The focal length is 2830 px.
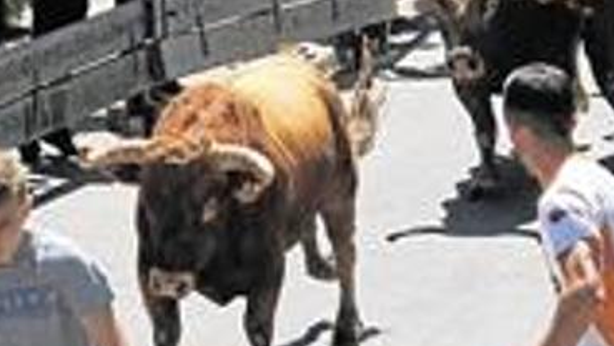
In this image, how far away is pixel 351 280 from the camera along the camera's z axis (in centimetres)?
1190

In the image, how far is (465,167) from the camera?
1542 centimetres

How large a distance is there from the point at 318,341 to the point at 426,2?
3226 millimetres

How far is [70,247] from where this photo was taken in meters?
7.68

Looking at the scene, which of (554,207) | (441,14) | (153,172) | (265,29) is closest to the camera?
(554,207)

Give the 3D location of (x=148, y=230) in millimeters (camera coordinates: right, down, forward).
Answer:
(-591, 215, 10618)

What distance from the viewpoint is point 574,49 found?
48.2 feet

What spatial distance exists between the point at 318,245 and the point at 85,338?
16.6ft

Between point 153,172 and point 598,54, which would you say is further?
point 598,54

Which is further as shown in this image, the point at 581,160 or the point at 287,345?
the point at 287,345

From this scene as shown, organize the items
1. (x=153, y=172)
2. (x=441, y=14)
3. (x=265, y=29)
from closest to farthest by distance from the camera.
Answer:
(x=153, y=172) → (x=441, y=14) → (x=265, y=29)

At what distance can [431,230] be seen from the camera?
14021mm

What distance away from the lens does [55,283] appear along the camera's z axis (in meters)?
7.59

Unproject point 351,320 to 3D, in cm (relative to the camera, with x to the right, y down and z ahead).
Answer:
(19, 62, 1191)

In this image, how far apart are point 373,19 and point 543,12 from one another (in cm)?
463

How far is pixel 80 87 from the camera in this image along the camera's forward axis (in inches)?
614

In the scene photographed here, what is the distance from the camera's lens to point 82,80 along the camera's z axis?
614 inches

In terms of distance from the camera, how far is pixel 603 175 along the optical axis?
7.52m

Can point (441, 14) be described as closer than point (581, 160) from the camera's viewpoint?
No

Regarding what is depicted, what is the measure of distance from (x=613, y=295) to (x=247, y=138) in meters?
3.58

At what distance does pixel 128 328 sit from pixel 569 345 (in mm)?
5311

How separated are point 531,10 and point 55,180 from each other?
280 cm

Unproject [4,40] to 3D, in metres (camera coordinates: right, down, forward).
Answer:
(-1.66, -0.73, 15.61)
